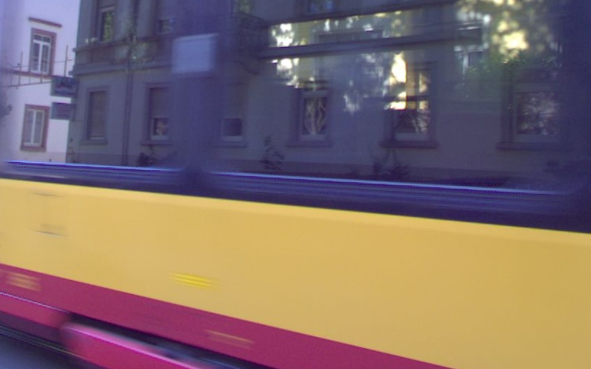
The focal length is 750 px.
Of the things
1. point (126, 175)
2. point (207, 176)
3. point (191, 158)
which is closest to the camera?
point (207, 176)

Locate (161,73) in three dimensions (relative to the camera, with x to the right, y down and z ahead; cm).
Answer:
(-79, -63, 428)

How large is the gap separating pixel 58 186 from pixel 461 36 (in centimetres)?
234

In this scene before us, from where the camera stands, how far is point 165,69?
447 cm

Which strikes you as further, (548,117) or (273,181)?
(273,181)

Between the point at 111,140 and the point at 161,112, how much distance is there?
0.60 meters

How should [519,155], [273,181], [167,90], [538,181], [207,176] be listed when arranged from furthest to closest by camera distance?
[167,90], [207,176], [273,181], [519,155], [538,181]

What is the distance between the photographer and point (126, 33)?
12.4 ft

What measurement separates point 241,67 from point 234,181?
1.92ft

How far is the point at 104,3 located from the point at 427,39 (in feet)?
6.15

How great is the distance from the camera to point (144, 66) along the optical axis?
13.6 feet

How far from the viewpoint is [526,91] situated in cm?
262

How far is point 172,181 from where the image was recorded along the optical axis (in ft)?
11.0

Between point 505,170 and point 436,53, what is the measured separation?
0.47 meters

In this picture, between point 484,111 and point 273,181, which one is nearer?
point 484,111

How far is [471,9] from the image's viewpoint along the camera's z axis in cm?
264

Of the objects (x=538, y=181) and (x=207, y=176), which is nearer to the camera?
(x=538, y=181)

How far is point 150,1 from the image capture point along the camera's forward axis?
417cm

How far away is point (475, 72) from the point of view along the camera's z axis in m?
2.59

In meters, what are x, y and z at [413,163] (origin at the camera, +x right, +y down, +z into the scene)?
(0.41, -0.08, 2.75)

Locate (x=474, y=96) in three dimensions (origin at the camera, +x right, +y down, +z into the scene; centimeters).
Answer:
(60, -29, 261)

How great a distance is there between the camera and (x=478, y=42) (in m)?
2.61

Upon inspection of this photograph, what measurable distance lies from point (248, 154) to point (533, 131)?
1.27 m
